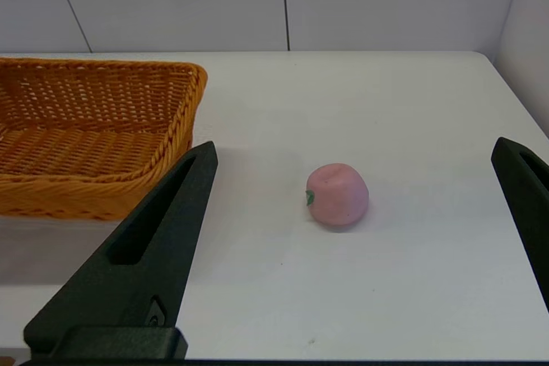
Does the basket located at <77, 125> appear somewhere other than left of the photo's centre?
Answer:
No.
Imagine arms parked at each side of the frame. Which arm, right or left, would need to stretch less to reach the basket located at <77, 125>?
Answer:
Left.
